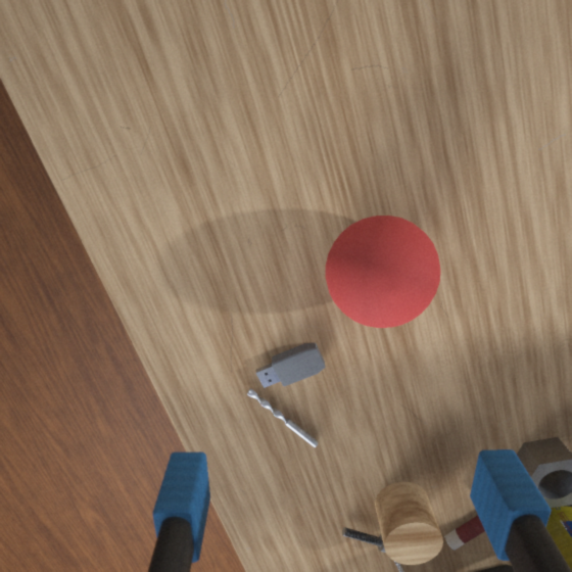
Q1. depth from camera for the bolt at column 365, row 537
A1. 0.325 meters

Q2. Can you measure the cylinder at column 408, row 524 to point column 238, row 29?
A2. 0.298 meters

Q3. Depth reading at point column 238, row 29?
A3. 0.215 meters

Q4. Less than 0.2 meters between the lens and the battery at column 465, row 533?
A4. No

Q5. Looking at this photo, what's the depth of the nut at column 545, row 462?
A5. 0.284 meters

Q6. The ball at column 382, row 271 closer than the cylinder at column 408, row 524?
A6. Yes

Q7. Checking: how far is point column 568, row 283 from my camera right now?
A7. 0.261 meters

